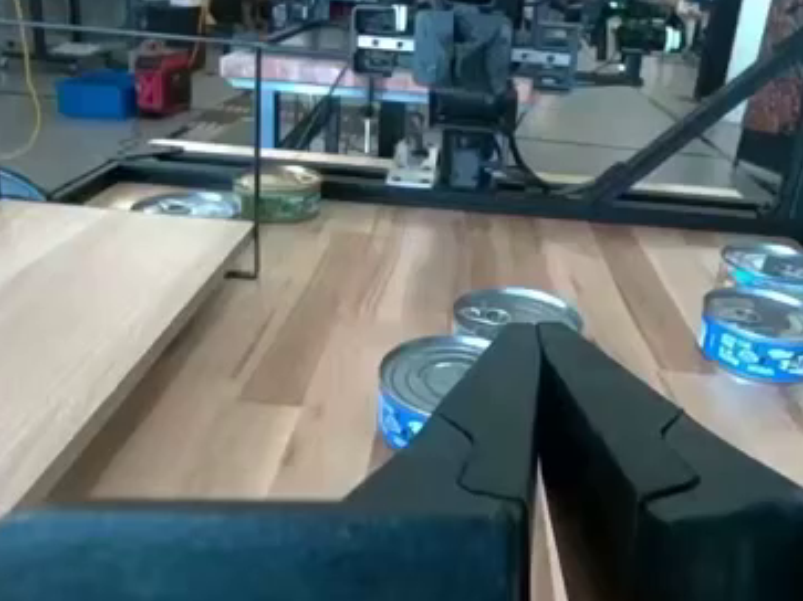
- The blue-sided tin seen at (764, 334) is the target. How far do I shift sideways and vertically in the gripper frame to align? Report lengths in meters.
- Right by 0.18 metres / down by 0.17 metres.
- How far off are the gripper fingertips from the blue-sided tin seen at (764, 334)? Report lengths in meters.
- Around 0.41 metres.
